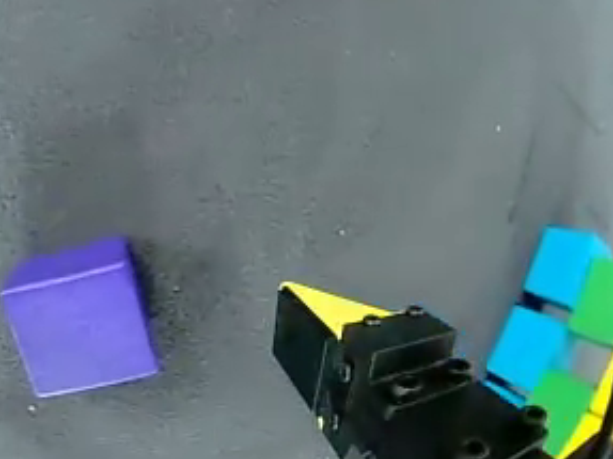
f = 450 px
range to the surface at (x=372, y=344) (cm) = 8.2
farther from camera (the purple cube at (x=84, y=314) vs the surface at (x=244, y=321)) = surface at (x=244, y=321)
range to the surface at (x=41, y=378) (cm) = 8.4
farther from camera (the surface at (x=295, y=398) vs the surface at (x=84, y=430)) = surface at (x=295, y=398)
sensor-to-surface at (x=297, y=406) distance (cm) = 14.5
Euclidean the purple cube at (x=84, y=314)–the surface at (x=297, y=406) (cm) = 8.5
camera range to the surface at (x=90, y=304) (cm) = 8.4
